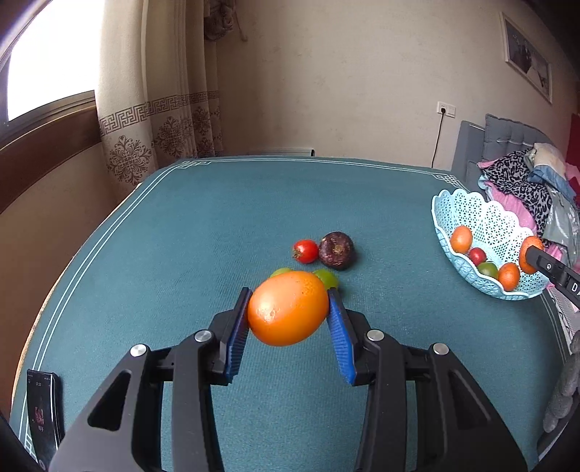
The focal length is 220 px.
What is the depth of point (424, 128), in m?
1.221
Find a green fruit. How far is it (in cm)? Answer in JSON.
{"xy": [329, 277], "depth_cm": 20.4}
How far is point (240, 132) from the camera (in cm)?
131.8
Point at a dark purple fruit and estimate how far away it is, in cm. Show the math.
Pixel: (335, 248)
Edges: (336, 231), (336, 269)
Span in pixels = 269 − 231 = 38 px
Real span ≈ 4.1 cm
Distance = focal length × real span / span in pixels = 220 × 4.1 / 38 = 23.7 cm
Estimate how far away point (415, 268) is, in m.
0.240
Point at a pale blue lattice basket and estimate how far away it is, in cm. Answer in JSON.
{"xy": [468, 208], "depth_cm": 28.1}
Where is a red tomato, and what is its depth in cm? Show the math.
Pixel: (305, 251)
Edges: (292, 251), (318, 251)
Span in pixels = 318 − 292 = 26 px
Real span ≈ 2.8 cm
Distance = focal length × real span / span in pixels = 220 × 2.8 / 26 = 23.7 cm
